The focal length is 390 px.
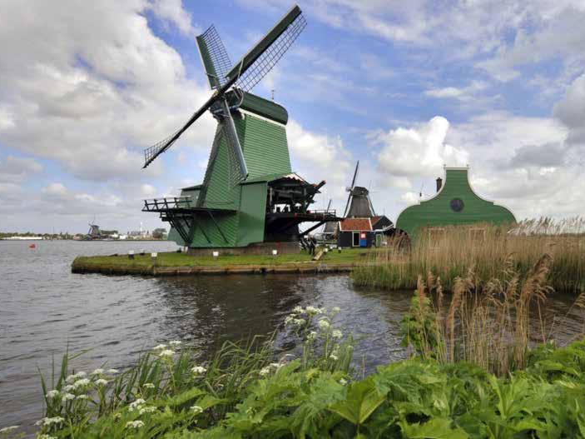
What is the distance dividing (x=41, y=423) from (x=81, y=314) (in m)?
10.3

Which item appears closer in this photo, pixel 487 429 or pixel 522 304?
pixel 487 429

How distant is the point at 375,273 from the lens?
1584cm

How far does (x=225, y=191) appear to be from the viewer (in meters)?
29.6

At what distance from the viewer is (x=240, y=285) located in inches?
681

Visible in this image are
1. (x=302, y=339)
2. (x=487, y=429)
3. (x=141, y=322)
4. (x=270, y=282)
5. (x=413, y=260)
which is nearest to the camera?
(x=487, y=429)

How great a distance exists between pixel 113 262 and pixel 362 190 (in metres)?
34.4

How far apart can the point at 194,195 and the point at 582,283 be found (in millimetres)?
28763

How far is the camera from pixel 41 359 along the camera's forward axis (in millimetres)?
7606

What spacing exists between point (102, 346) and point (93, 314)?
4.23m

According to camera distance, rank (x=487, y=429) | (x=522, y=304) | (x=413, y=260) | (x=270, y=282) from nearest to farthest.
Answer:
(x=487, y=429), (x=522, y=304), (x=413, y=260), (x=270, y=282)

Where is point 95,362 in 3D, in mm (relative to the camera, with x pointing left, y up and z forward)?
(3668, -2661, 7222)

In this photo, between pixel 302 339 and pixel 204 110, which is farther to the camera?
pixel 204 110

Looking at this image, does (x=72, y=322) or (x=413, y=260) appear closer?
(x=72, y=322)

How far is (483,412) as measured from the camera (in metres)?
1.69

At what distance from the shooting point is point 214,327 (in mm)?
9675

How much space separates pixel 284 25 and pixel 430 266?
77.6 ft

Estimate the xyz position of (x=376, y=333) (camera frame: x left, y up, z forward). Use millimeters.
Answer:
(-1799, -2442, 8332)

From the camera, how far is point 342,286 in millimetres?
16364

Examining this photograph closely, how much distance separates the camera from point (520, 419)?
5.84 ft

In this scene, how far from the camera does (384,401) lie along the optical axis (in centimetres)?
178

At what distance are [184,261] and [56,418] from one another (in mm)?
22051

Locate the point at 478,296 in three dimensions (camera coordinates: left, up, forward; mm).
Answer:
(-5653, -2323, 11810)
